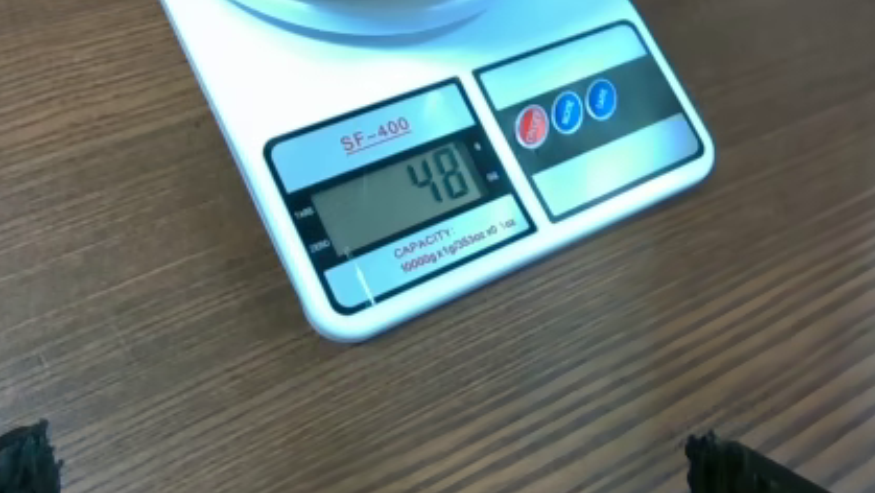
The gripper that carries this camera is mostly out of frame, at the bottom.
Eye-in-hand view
Aligning the TCP with the scale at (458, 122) requires a shift to the right.
The separation between the fingertips and the display measures 0.116 m.
The along-axis distance from the fingertips to the scale works out to 0.136 m.
